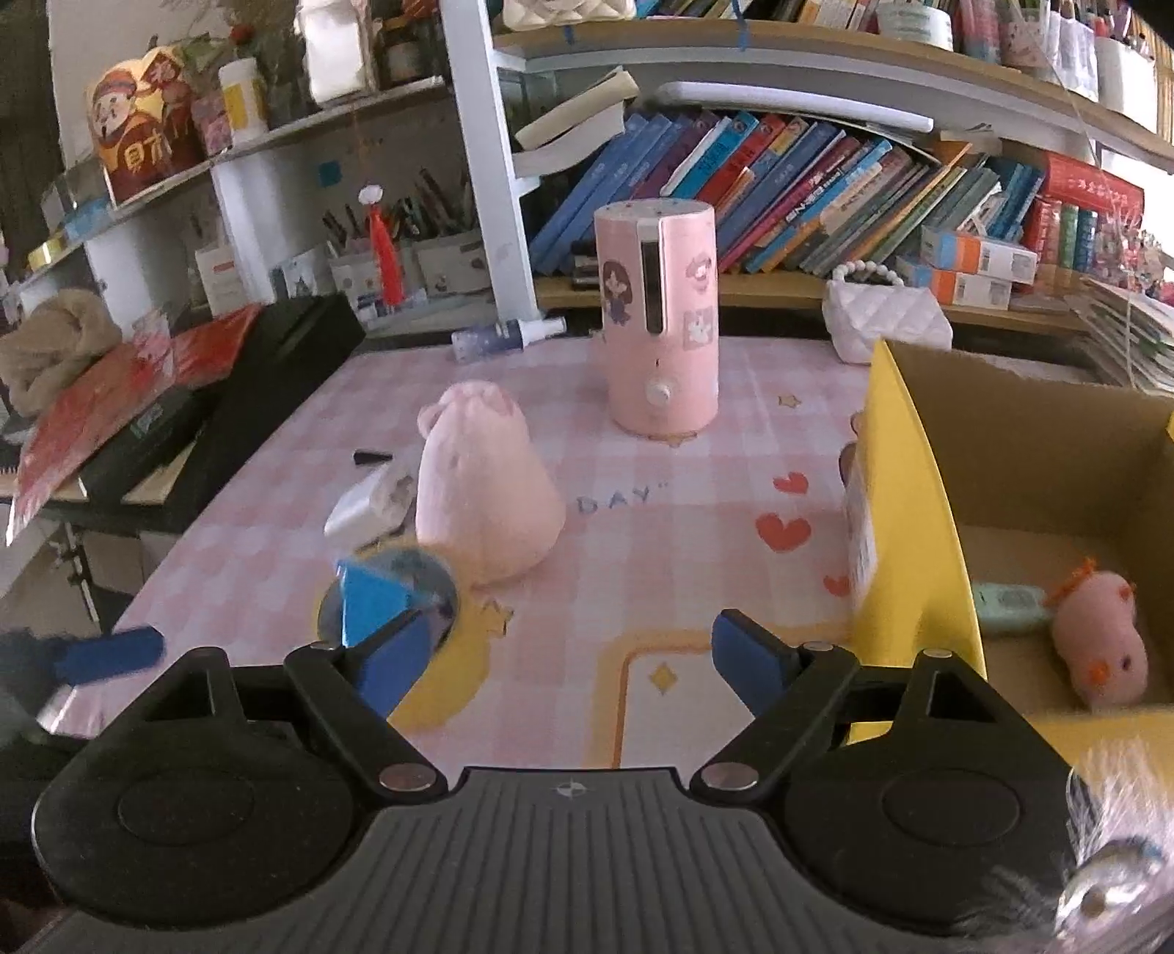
When adding a border on one side to centre the yellow box at (x=910, y=514), which side is left without a border, left or right?
Answer:
left
Which image half, right or left, should the arm drop a lid in so it is on the other side from the tape roll?
Answer:
right
If the camera had to face away from the tape roll, which way would it rotate, right or left?
Answer:
right
